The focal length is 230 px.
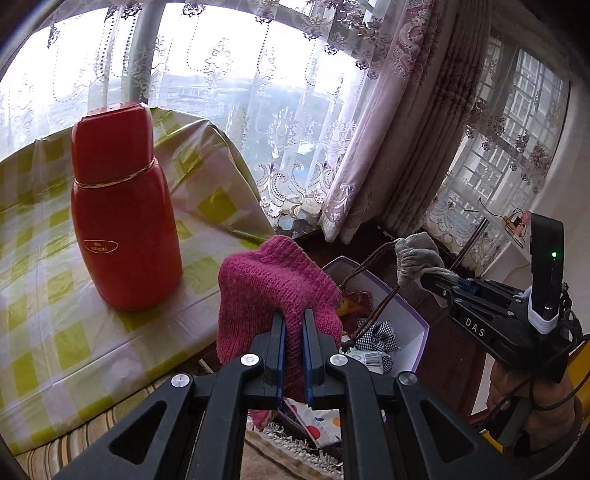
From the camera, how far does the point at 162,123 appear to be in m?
0.413

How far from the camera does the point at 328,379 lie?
0.245 ft

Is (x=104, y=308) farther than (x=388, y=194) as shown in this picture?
No

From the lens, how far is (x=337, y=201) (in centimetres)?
120.2

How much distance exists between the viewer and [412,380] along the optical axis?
0.064 metres

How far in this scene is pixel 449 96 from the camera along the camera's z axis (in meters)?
0.938

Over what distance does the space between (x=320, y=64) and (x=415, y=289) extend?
143.0 cm

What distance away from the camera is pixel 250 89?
2.071ft

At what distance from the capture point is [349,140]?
1.091 meters

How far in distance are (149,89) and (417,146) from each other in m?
1.591

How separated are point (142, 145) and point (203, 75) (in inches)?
23.73

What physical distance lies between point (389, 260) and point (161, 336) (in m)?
1.626

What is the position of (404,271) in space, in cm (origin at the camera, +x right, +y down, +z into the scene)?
(11.3, 1.7, 20.8)

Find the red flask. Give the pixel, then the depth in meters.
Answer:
(123,218), 0.165 meters

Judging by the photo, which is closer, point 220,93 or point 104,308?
point 104,308

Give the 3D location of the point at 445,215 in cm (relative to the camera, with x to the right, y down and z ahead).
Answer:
(128.9, -33.2, 156.7)

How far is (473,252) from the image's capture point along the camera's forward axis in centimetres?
147.4

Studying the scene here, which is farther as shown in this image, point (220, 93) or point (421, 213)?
point (421, 213)

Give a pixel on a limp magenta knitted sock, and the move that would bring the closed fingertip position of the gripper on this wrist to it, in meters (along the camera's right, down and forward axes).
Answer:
(273, 284), offset (-0.010, -0.019, -0.007)
